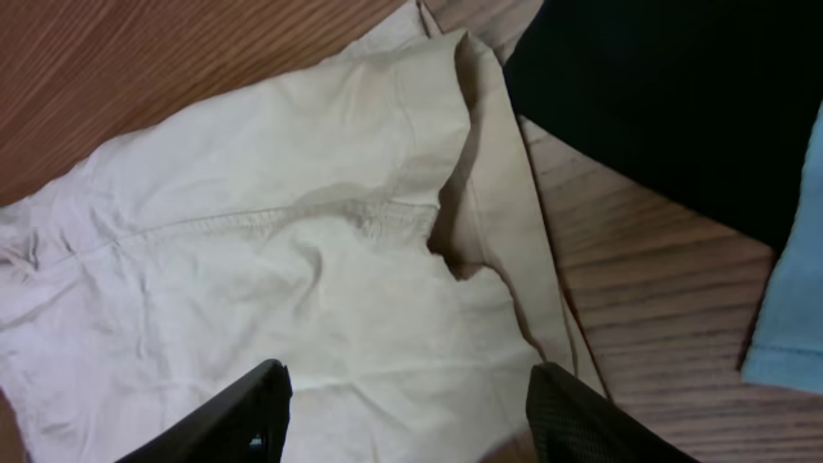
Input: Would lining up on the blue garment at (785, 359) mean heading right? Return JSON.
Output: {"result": true}
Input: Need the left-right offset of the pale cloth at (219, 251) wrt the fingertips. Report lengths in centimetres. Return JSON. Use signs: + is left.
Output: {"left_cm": 10.9}
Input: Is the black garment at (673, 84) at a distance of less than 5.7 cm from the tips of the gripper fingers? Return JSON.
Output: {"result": false}
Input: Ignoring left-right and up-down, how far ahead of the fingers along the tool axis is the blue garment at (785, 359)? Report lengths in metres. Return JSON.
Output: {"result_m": 0.047}
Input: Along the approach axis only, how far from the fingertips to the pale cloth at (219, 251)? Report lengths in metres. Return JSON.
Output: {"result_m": 0.140}
